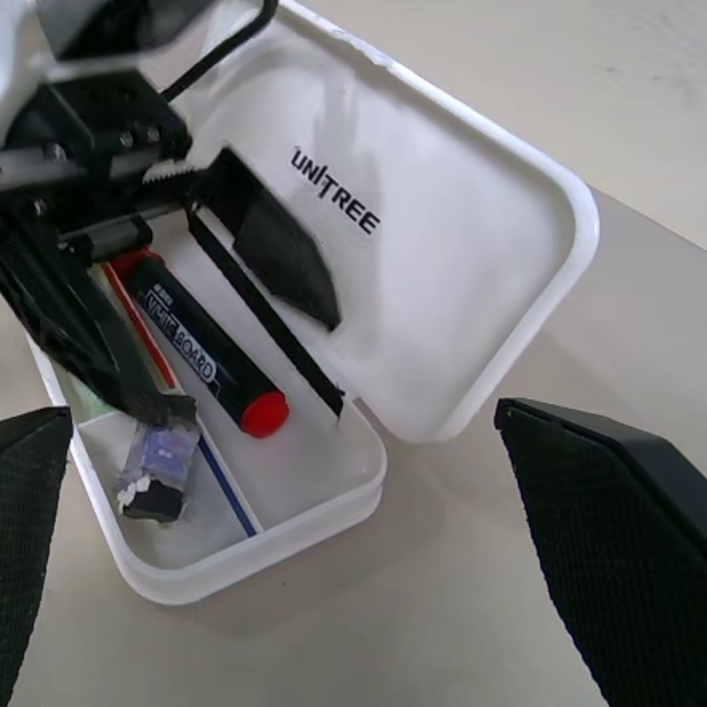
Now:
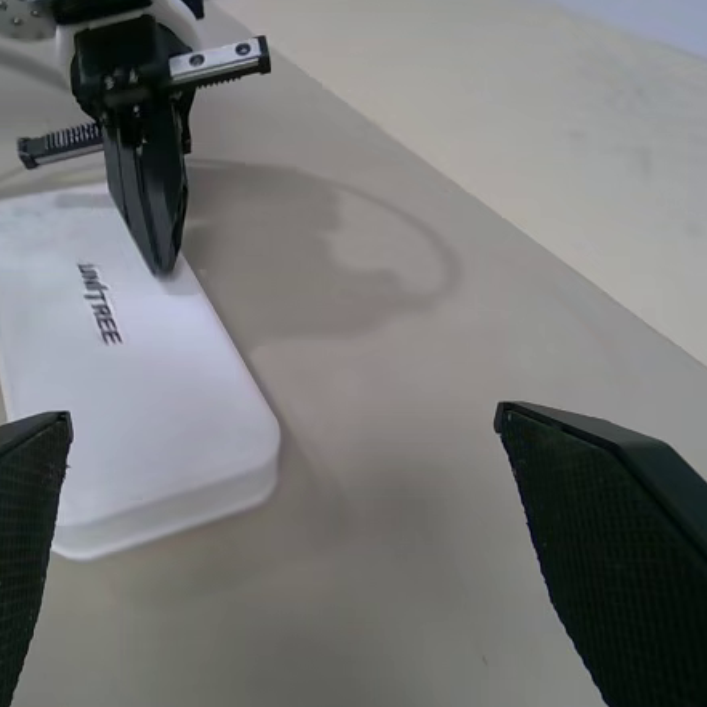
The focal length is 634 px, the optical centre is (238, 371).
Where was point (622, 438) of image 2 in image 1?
on the gripper
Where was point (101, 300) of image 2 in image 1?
moved
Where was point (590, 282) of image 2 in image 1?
[629, 219]
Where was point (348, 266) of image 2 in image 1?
hidden
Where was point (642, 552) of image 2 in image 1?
on the gripper
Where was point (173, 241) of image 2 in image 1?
moved
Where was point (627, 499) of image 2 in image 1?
on the gripper
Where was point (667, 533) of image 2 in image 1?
on the gripper
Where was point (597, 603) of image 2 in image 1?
on the gripper
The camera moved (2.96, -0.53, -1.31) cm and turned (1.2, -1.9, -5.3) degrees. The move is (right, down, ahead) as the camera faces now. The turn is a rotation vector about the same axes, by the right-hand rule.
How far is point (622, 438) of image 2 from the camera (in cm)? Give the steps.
Match in image 1: it moves with the camera, so can't triangulate
Estimated depth ≈ 7.7 cm
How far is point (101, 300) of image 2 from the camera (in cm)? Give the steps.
Match in image 1: it moved, so can't triangulate
Estimated depth ≈ 25.6 cm
